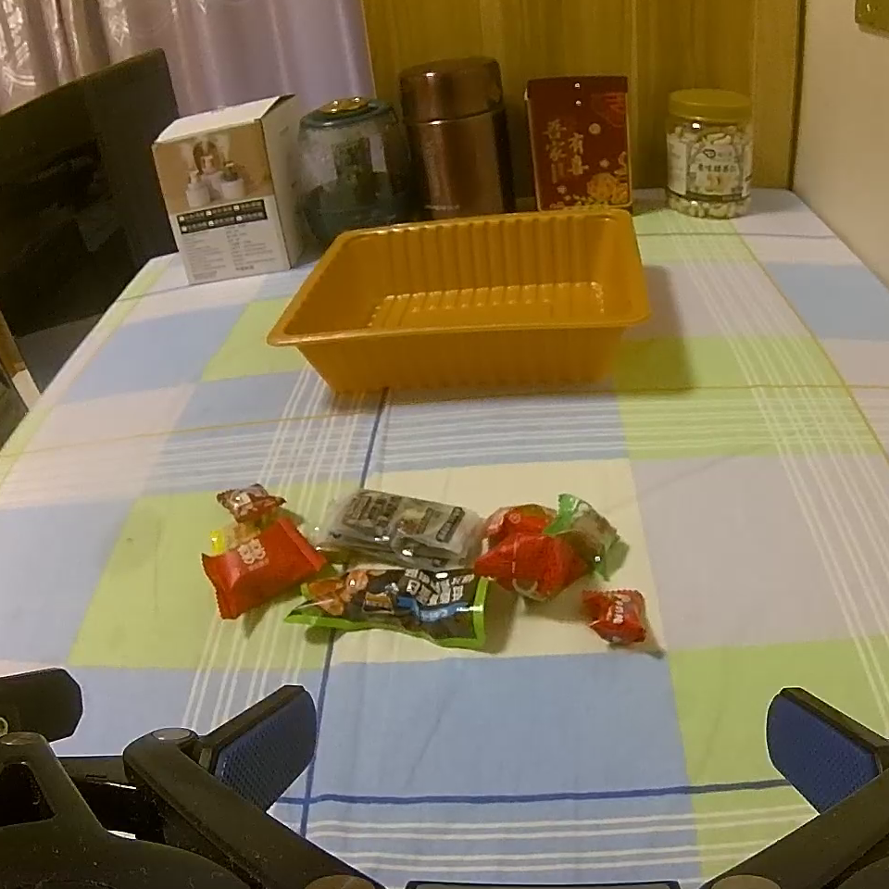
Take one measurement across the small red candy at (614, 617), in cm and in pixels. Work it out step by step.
Physical size ≈ 2.7 cm
Edges: (613, 589), (615, 645)
Apparent size = √((615 - 613)² + (645 - 589)²) = 56 px
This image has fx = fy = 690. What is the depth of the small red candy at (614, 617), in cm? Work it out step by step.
Depth = focal length · physical size / apparent size = 690 · 2.7 / 56 = 33.3 cm
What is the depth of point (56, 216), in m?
0.757
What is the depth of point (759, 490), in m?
0.406
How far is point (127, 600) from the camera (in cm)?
37.3
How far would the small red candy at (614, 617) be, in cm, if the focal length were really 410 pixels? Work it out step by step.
Depth = focal length · physical size / apparent size = 410 · 2.7 / 56 = 19.8 cm
